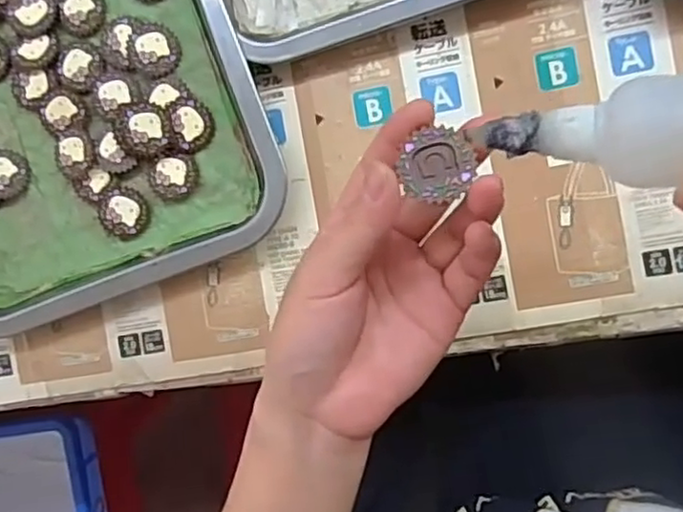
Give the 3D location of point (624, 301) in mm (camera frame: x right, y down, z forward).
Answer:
(144, 23, 351)

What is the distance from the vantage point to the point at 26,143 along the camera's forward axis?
38.7 cm

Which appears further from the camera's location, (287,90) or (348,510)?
(287,90)

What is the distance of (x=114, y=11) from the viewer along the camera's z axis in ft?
1.215

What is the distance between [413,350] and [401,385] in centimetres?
1.5

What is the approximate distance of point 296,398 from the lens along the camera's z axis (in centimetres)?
26.7

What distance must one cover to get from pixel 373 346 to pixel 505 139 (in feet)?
0.353

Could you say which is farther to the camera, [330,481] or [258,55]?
[258,55]

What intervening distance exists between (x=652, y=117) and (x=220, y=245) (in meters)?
0.232

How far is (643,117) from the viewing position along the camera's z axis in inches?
6.97

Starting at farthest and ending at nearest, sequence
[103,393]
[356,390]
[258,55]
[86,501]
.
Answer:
[86,501] > [103,393] > [258,55] > [356,390]

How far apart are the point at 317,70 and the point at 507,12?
0.103 meters

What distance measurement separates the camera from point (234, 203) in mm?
370

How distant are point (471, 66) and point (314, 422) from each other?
20.1 cm

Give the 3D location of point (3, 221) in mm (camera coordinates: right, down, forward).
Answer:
(-200, -21, 392)

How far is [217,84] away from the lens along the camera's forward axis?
0.368 m

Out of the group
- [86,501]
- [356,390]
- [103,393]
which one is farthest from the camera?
[86,501]

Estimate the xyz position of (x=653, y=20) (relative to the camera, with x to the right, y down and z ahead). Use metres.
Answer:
(0.157, -0.118, 0.340)

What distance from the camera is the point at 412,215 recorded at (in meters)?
0.277

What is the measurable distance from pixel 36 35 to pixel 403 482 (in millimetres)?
321

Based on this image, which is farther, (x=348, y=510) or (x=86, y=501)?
(x=86, y=501)

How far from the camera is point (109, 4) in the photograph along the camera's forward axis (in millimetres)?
371

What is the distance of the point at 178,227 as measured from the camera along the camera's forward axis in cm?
37.8
